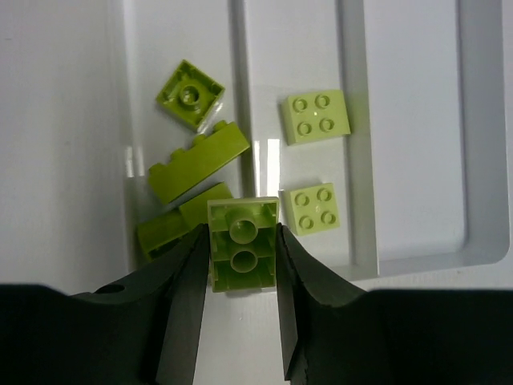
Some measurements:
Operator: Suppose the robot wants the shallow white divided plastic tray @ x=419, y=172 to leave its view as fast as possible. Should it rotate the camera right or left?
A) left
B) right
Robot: A
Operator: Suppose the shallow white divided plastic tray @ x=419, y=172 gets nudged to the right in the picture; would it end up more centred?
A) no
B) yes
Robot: A
